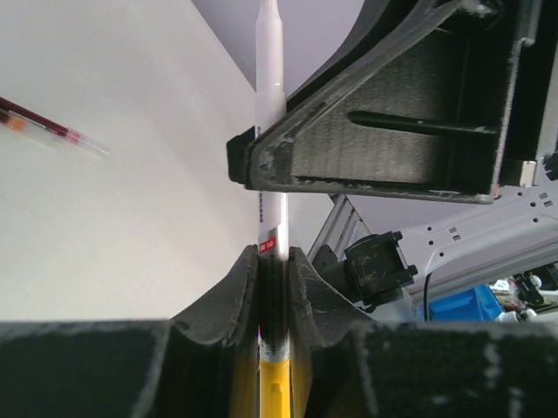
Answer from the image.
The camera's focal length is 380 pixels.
What's nearer the camera in this picture, the spot at pixel [209, 41] or the spot at pixel [547, 32]?
[A] the spot at pixel [209, 41] [B] the spot at pixel [547, 32]
=> [B] the spot at pixel [547, 32]
Which is further into the scene, the spot at pixel [189, 149] or the spot at pixel [279, 72]?
[A] the spot at pixel [189, 149] [B] the spot at pixel [279, 72]
=> [A] the spot at pixel [189, 149]
farther from camera: the spot at pixel [284, 168] or the spot at pixel [330, 22]?
[A] the spot at pixel [284, 168] [B] the spot at pixel [330, 22]
=> [B] the spot at pixel [330, 22]
How far into the scene is the spot at pixel [255, 200], counting from the camera?
[A] 106 cm [B] 200 cm [C] 30 cm [D] 56 cm
=> [D] 56 cm
how far away is the spot at pixel [189, 149] from the spot at pixel [284, 168]
[A] 41 cm [B] 19 cm
=> [A] 41 cm
